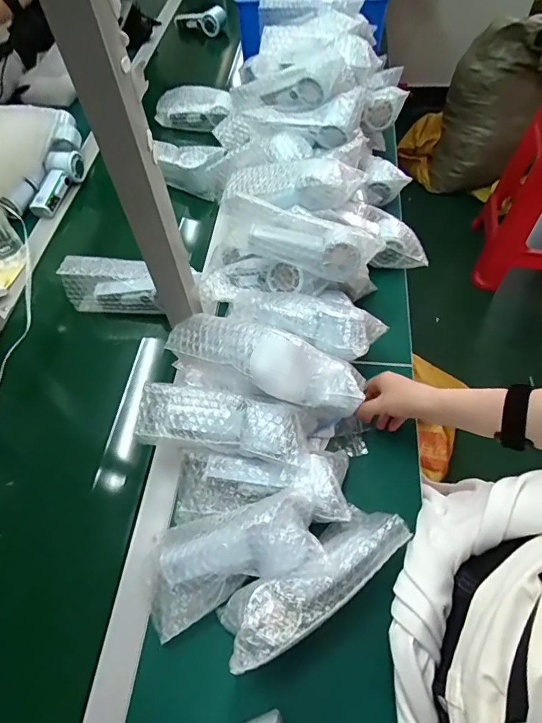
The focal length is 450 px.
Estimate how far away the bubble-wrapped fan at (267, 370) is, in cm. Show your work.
Endpoints: (181, 323), (363, 401)
True size ≈ 23.8 cm
Size in the image = sqrt((363 - 181)^2 + (401 - 323)^2) = 198 px
Depth = focal length * true size / size in the image = 450 * 23.8 / 198 = 54.1 cm
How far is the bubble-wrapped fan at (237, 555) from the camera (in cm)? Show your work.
Endpoints: (153, 596), (312, 511)
True size ≈ 18.8 cm
Size in the image = sqrt((312 - 153)^2 + (596 - 511)^2) = 180 px
Depth = focal length * true size / size in the image = 450 * 18.8 / 180 = 47.0 cm
